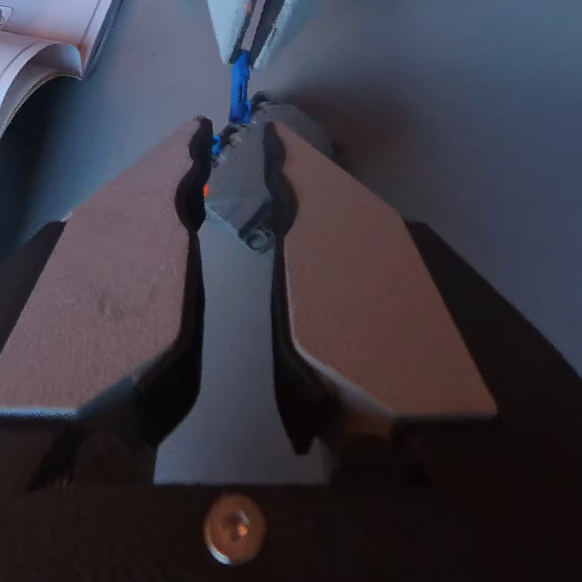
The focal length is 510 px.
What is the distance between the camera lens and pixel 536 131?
183 mm

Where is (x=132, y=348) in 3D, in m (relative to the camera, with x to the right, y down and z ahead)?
(-0.023, 0.007, 0.074)

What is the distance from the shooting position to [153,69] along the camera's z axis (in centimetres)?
19.2

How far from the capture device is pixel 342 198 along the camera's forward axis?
10.1 centimetres

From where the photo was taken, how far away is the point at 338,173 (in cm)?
10.7

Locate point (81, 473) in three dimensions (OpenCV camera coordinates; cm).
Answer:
(-2.4, 1.9, 6.2)

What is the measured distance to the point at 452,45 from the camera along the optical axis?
186 mm

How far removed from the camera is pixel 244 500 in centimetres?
5.9

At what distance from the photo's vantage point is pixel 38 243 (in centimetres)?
8.6

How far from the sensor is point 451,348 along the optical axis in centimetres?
7.9

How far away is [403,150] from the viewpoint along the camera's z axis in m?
0.18

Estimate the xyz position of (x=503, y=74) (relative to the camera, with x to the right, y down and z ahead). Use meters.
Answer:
(0.079, -0.083, 0.185)
